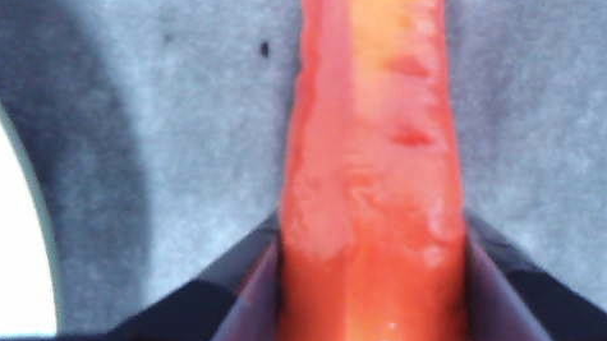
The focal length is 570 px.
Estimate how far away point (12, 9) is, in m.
0.144
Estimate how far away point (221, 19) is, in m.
0.141
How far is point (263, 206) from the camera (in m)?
0.144
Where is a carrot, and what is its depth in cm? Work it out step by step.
Position in the image: (369, 144)
Endpoints: (291, 113), (451, 113)
Size in pixels = 451 - 291 = 160 px
True size ~ 3.2 cm
Distance from the camera = focal length * true size / size in pixels = 570 * 3.2 / 160 = 11.4 cm
